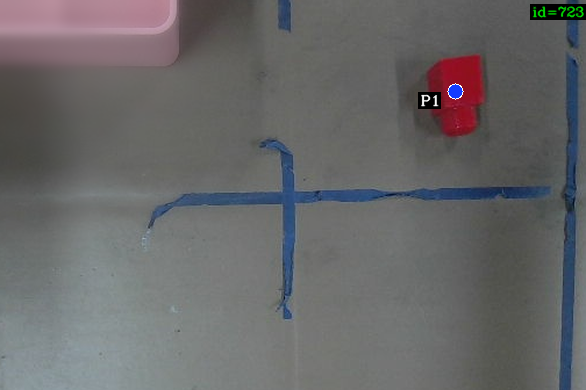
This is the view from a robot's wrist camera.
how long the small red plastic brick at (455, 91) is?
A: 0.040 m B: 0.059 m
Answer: B
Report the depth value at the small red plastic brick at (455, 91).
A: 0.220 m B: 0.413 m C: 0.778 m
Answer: B
